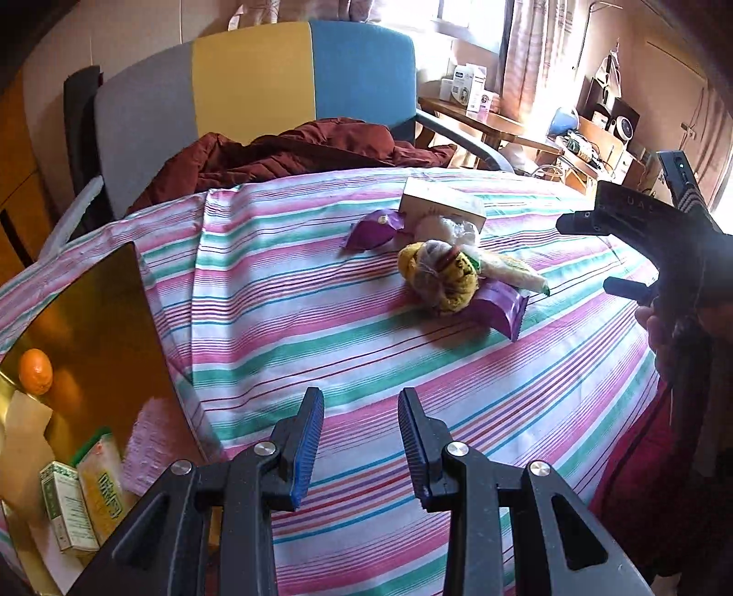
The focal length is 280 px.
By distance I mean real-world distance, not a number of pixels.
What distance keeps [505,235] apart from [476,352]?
0.217m

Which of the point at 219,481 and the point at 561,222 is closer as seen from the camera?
the point at 219,481

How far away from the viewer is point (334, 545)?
0.421 ft

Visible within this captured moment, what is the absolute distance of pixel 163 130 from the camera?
55.6 cm

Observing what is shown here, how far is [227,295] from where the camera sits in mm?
249

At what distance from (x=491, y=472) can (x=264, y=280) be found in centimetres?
23.5

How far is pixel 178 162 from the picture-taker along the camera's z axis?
0.395 m

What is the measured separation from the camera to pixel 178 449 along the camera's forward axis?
0.415 ft

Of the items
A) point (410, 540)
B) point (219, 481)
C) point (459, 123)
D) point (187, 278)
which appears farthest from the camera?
point (459, 123)

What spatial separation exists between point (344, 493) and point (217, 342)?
0.153 m

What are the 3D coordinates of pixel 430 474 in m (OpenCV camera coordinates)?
(0.020, 0.043, 0.069)

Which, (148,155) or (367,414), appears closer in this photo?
(367,414)

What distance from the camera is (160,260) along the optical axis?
25.9cm

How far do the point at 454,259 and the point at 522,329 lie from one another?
4.15 inches

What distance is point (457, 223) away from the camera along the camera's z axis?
27.4 cm

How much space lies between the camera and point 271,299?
23.4cm

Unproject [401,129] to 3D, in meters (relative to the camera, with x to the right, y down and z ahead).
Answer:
(0.148, -0.685, 0.837)

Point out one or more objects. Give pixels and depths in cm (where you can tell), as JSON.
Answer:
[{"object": "brown jacket", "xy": [293, 151], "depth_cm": 44.9}, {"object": "yellow bag", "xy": [437, 277], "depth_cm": 21.4}, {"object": "chair", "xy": [257, 77]}, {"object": "gold tin", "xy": [92, 348]}]
